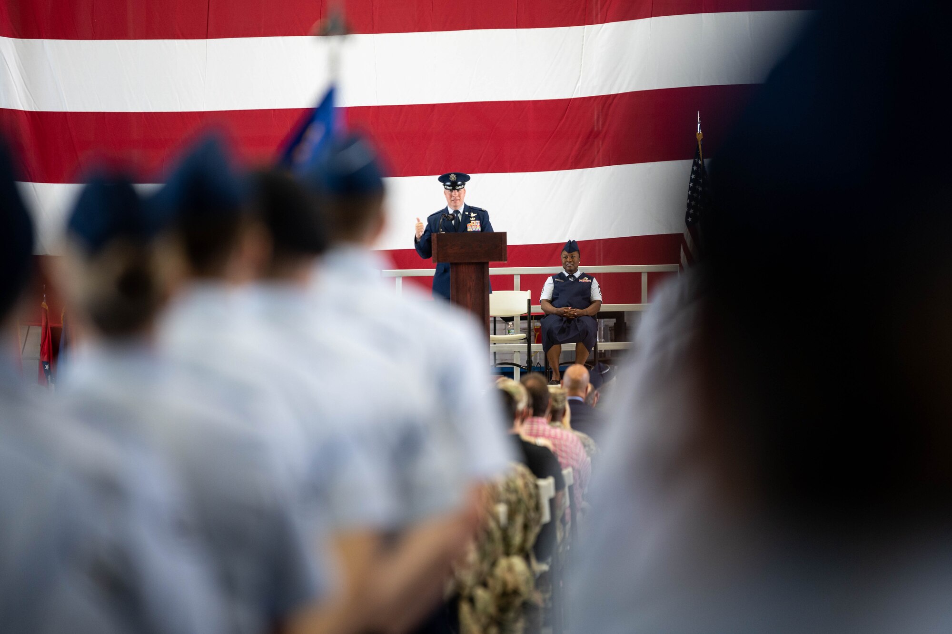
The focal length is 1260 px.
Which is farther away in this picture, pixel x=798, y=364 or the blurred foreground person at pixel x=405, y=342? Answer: I think the blurred foreground person at pixel x=405, y=342.
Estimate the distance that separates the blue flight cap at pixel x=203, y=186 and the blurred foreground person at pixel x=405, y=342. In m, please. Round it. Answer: Just about 0.6 metres.
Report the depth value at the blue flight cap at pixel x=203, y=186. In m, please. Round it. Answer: About 2.4 metres.
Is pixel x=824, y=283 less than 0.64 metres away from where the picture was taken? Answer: No.
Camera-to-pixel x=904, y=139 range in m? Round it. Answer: Depth: 1.3 metres.
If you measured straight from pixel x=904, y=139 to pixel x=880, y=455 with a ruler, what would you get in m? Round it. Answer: roughly 0.3 metres
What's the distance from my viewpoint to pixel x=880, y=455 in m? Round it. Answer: About 1.4 metres from the camera.
